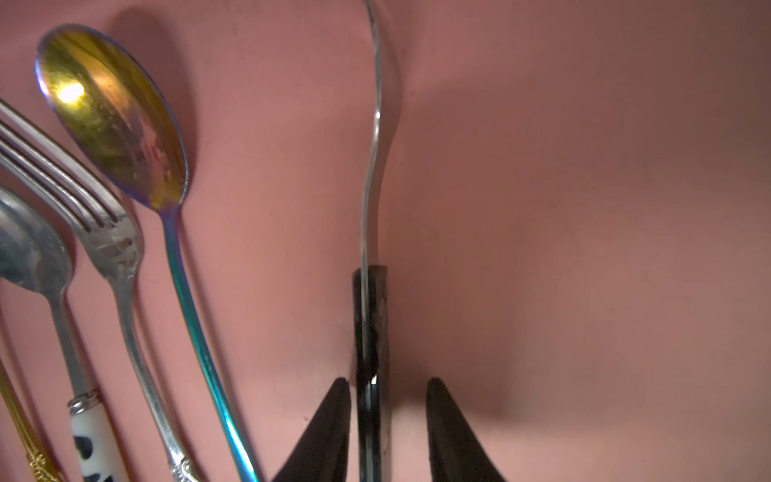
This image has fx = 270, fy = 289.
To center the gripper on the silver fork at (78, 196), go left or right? left
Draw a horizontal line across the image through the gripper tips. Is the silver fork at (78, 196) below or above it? above
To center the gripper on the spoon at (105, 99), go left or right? left
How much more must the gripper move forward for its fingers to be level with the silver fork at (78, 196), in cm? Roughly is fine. 4 centimetres
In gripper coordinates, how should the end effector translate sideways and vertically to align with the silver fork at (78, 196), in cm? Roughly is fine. left 12 centimetres and up 5 centimetres
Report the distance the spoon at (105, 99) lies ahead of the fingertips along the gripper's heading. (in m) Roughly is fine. 0.03 metres
